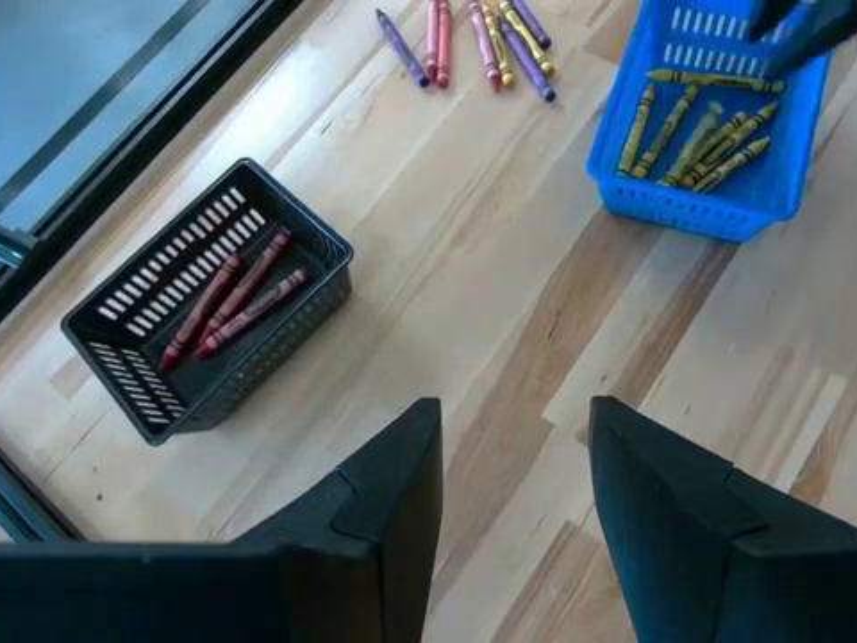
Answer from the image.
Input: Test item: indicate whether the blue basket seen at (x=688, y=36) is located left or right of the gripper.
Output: right
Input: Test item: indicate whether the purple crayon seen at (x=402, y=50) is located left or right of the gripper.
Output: left
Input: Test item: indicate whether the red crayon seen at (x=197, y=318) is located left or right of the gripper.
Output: left
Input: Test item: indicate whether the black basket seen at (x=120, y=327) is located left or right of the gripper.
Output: left
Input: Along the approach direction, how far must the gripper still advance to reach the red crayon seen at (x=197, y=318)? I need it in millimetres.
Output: 264
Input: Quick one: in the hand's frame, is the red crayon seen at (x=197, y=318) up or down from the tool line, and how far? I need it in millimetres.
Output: down 71
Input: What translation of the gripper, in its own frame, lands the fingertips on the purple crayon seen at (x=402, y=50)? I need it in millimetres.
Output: left 62, up 104 and forward 395
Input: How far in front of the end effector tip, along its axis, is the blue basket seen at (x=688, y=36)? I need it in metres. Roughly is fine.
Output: 0.33
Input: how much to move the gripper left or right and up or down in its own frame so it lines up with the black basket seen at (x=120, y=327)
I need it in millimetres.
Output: left 235 and down 72
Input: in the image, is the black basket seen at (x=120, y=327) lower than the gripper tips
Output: no
